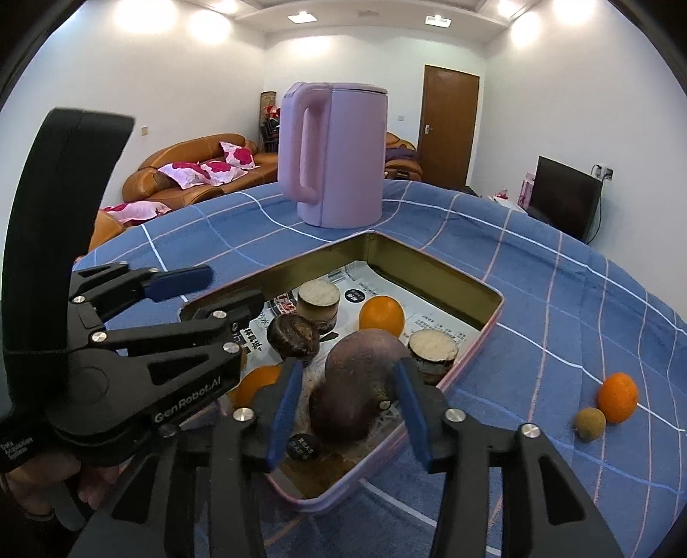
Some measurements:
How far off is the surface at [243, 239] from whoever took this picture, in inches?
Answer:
13.1 in, roughly.
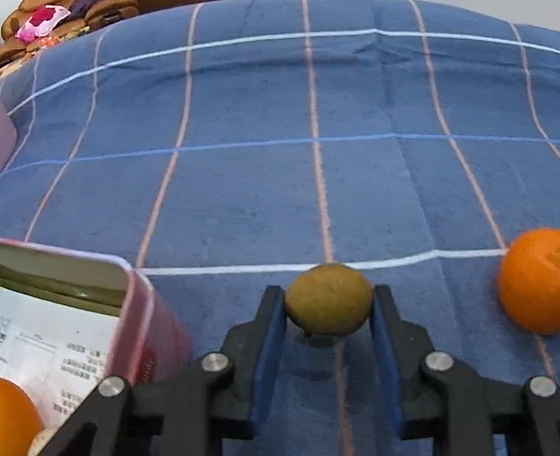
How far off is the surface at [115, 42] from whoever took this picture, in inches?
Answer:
9.5 in, roughly.
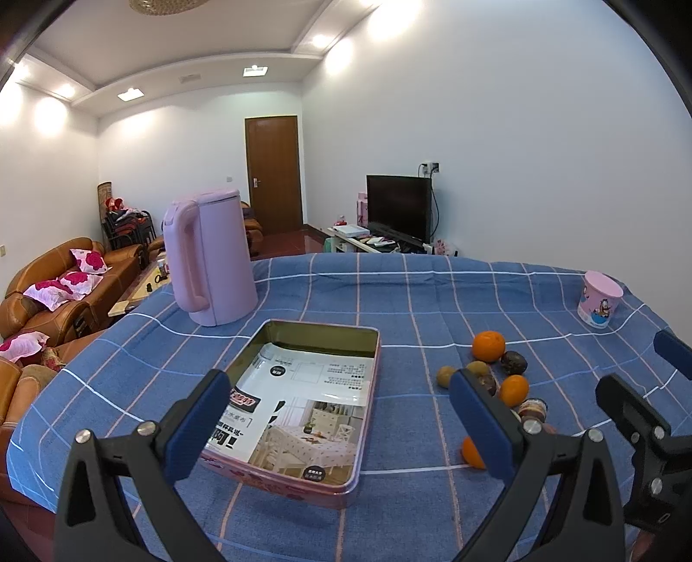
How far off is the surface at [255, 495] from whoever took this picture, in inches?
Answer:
6.5 in, roughly.
